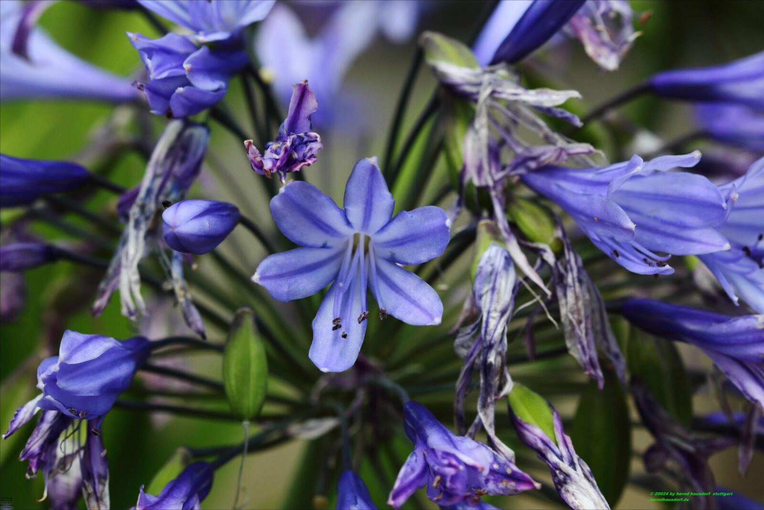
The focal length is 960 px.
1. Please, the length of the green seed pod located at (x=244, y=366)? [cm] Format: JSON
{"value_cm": 2.5}
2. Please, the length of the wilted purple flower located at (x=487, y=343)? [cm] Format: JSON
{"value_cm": 4.2}
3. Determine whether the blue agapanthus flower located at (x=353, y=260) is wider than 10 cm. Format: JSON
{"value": false}
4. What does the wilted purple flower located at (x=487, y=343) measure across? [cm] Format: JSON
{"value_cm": 1.0}
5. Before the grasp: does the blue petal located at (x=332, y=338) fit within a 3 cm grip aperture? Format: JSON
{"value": true}
